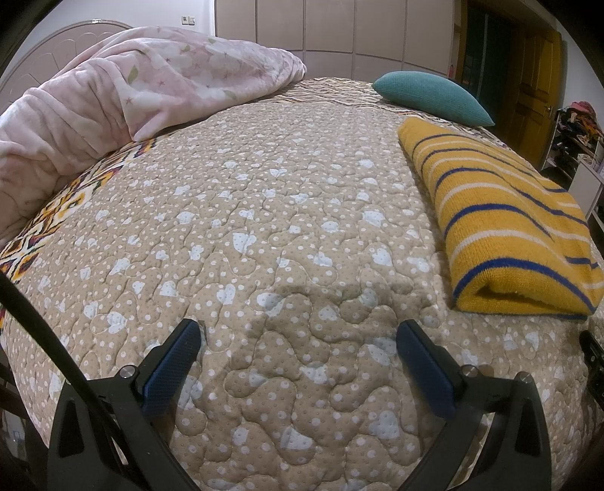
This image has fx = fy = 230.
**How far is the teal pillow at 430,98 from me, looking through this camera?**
It's about 21 in away.

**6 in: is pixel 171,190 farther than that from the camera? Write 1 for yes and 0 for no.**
1

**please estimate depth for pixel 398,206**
Depth: 7 in.

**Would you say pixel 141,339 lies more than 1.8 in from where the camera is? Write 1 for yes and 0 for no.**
1

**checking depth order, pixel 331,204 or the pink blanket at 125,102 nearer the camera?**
Pretty sure it's pixel 331,204.

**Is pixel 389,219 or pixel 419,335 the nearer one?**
Pixel 419,335, I think.

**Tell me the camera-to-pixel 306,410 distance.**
Depth: 3 in.

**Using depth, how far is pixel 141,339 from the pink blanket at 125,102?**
19 in or so.

